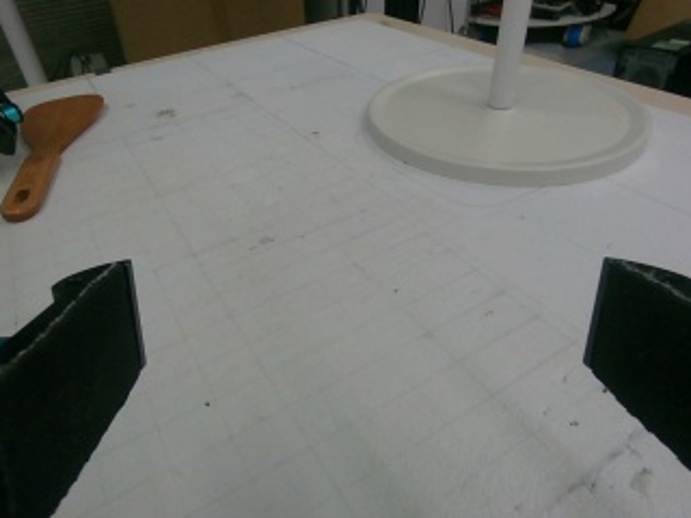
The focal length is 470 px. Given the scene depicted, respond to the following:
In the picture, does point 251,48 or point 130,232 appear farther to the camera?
point 251,48

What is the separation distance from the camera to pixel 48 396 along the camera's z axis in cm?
6.1

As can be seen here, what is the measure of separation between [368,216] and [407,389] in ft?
0.408

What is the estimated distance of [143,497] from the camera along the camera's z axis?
15.7 centimetres

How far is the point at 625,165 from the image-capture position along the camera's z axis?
1.042 ft

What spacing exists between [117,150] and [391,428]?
0.328 metres

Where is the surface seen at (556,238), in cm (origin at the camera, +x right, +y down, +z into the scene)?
(11.4, -1.1, 26.4)

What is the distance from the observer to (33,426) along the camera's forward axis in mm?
58

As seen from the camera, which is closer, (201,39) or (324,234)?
(324,234)

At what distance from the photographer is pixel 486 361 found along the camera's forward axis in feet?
0.654

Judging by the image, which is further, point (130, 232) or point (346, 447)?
point (130, 232)

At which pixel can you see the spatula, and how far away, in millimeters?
(44,134), 395 millimeters

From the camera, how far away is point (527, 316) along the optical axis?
8.62 inches

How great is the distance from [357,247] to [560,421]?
0.427 feet

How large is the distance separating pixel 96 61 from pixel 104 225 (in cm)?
230.3

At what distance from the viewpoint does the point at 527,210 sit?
0.286 m

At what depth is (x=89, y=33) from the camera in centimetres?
206.7

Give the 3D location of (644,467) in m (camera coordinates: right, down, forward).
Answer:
(0.100, 0.070, 0.164)
